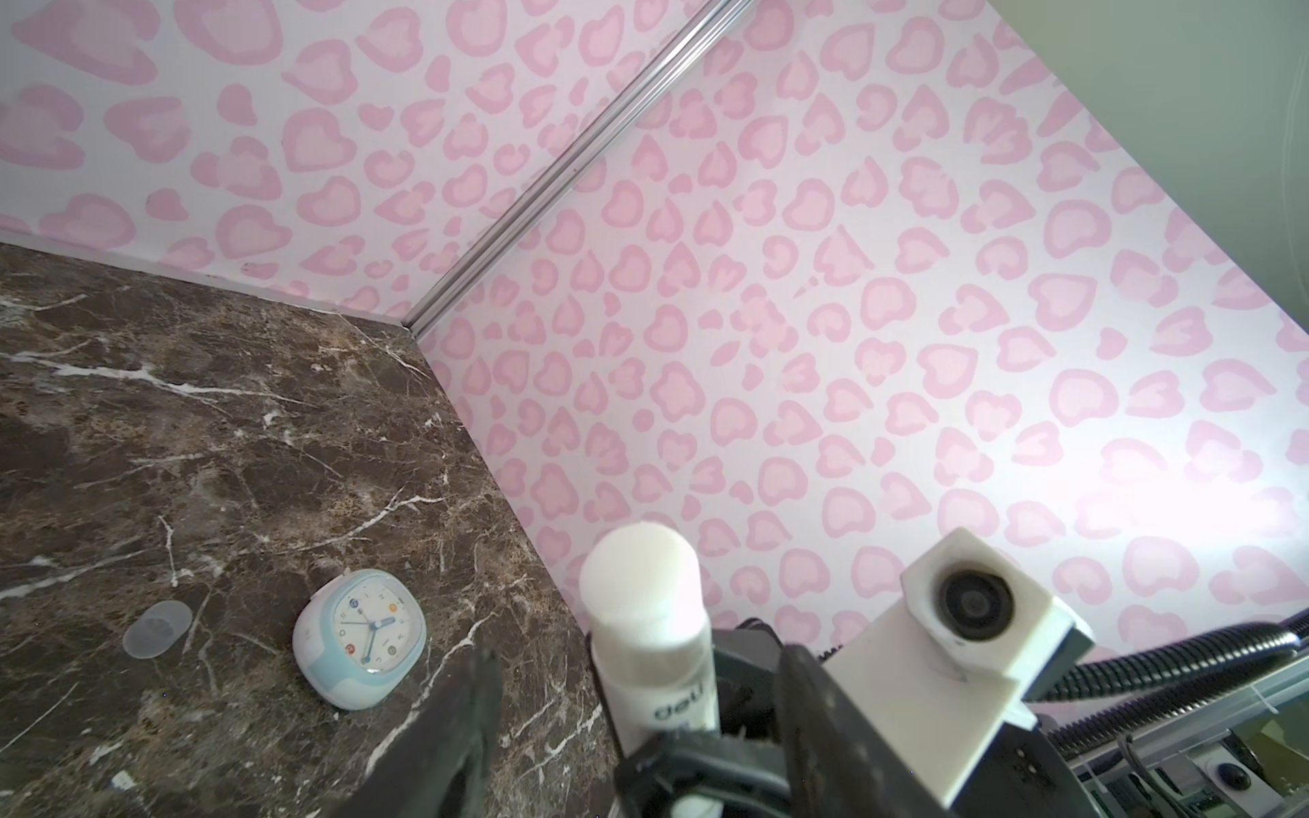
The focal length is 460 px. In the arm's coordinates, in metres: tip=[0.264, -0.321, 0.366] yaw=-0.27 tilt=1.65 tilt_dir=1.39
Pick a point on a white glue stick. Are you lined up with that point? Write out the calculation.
White glue stick: pixel (638, 583)
Spot straight below the gripper: (633, 672)
Gap right in the picture ~ -0.016 m
Gap up in the picture ~ 0.000 m
Picture right, in the arm's axes = (cos(yaw), sin(yaw)) = (cos(-0.27), sin(-0.27)) = (0.964, -0.267)
Picture up, in the arm's axes = (-sin(yaw), cos(yaw)) = (0.267, 0.964)
Move = gap right * picture right + gap up * picture up = -0.016 * (0.964, -0.267) + 0.000 * (0.267, 0.964) = (-0.015, 0.004) m
Target = tip + move = (0.264, -0.321) + (-0.015, 0.004) = (0.249, -0.317) m
Distance to move = sqrt((-0.015)**2 + 0.004**2) = 0.016 m
Lined up (within 0.02 m)? 0.016 < 0.02, so yes
